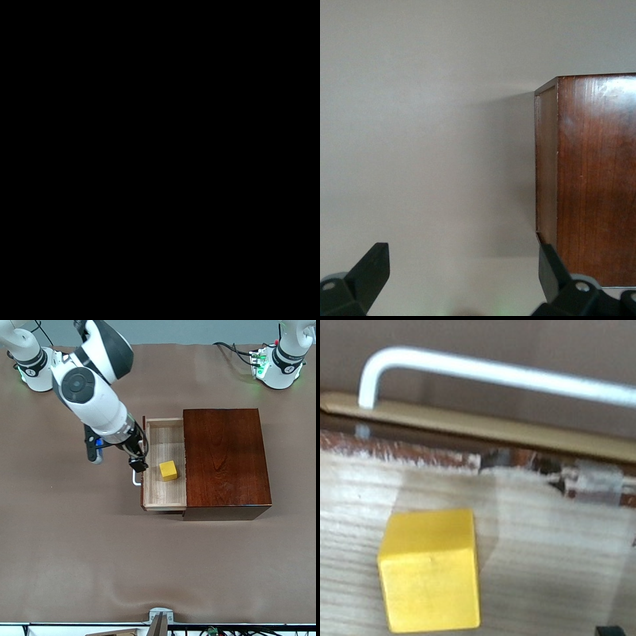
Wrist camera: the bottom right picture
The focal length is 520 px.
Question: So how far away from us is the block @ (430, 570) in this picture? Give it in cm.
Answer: 26.5 cm

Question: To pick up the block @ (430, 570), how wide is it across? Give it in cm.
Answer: 5.0 cm

